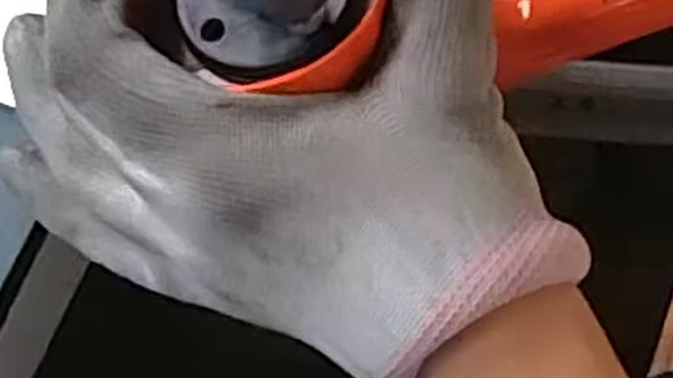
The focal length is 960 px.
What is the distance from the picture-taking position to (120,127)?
0.203 meters

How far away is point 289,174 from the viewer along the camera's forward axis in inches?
7.85

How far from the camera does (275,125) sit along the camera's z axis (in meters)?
0.201

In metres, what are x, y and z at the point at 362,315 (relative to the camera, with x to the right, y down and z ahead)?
(0.006, 0.027, 0.206)

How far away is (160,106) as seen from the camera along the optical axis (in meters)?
0.197

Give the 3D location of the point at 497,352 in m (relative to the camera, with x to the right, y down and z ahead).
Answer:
(0.036, 0.037, 0.212)

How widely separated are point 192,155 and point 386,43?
0.158ft

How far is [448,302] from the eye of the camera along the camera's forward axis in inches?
7.83

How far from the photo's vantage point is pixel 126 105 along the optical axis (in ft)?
0.653

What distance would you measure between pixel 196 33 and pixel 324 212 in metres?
0.055

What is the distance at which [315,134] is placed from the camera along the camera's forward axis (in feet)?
0.667

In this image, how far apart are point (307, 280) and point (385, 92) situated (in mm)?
44

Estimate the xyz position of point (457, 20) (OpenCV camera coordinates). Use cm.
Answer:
(2.6, -3.5, 20.1)

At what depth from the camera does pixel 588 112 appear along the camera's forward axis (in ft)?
0.888

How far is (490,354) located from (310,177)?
0.188ft

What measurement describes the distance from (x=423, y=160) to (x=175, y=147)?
0.052 m

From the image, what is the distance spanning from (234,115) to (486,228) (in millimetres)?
58

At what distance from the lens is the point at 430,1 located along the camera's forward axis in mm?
201
